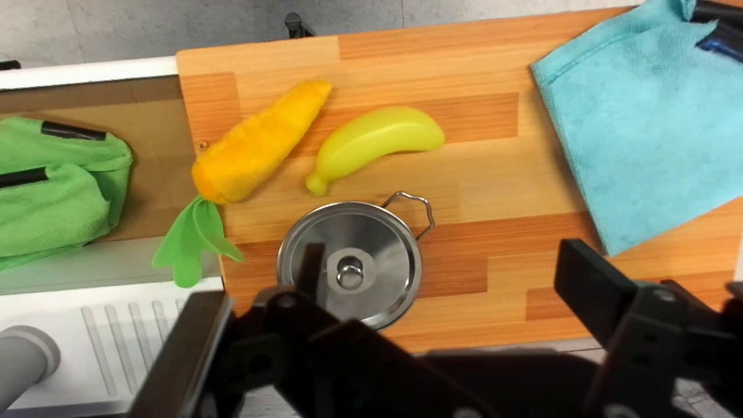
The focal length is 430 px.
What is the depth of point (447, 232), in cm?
31.7
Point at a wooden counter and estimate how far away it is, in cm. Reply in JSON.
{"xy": [505, 183], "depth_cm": 30.6}
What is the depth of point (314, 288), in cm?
12.4
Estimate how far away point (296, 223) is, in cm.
29.6
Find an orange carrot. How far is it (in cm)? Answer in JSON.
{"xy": [262, 142], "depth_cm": 26.5}
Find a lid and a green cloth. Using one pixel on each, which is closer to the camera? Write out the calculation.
Lid: at (374, 256), depth ~ 30.1 cm
Green cloth: at (58, 197), depth ~ 37.5 cm
Compare the depths: 30.1 < 37.5
Closer: lid
